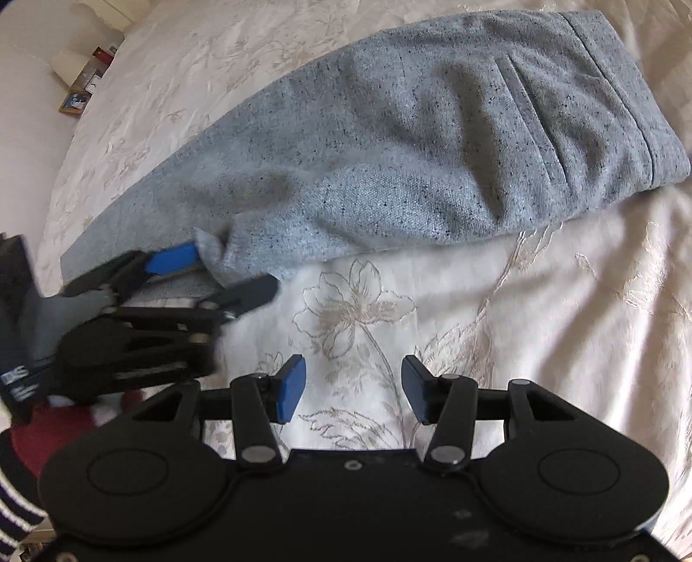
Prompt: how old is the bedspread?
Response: i can't tell how old it is from a photo.

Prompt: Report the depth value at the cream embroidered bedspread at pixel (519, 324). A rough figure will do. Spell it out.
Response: one hundred seventy-one millimetres

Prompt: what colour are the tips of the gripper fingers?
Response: blue

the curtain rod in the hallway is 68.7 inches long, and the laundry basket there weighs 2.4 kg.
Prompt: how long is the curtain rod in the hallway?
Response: the curtain rod is 68.7 inches long.

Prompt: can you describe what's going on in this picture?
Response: a grey piece of fabric is lying on a cream embroidered bedspread, with one black gripper at the bottom and another on the left by the fabric's edge.

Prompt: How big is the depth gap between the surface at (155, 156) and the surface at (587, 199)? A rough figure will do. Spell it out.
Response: one hundred ninety-eight millimetres

